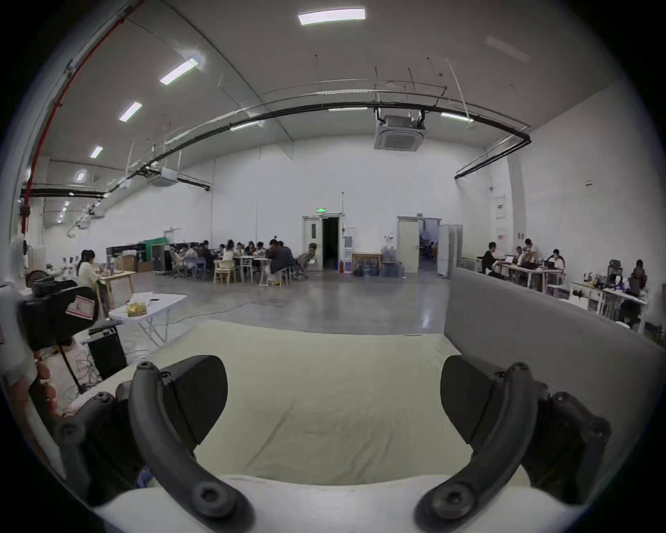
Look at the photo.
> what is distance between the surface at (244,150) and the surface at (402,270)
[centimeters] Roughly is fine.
Estimated: 808cm.
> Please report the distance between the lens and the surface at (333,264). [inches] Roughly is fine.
It's 309in away.
